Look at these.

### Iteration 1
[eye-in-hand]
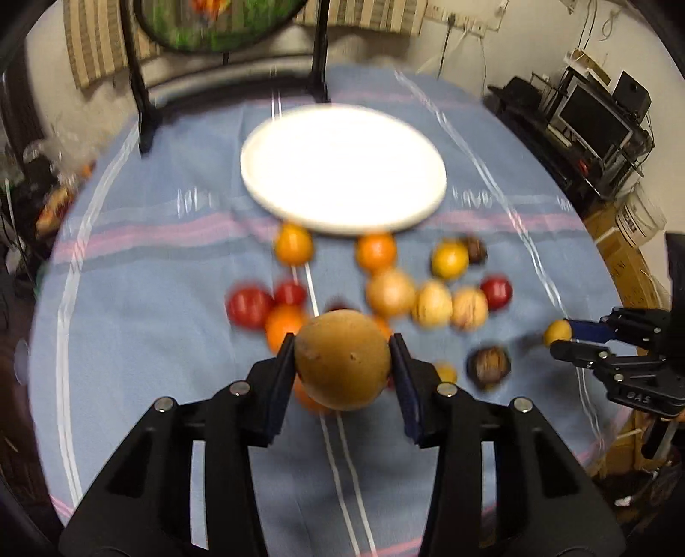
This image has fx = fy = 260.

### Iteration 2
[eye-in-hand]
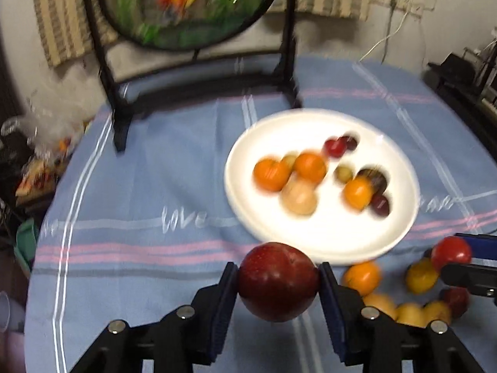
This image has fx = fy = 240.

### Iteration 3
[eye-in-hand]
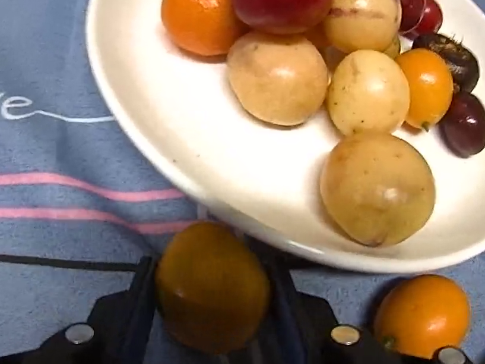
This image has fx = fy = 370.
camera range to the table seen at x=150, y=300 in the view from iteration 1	211 millimetres
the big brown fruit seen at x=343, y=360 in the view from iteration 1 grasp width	40 millimetres
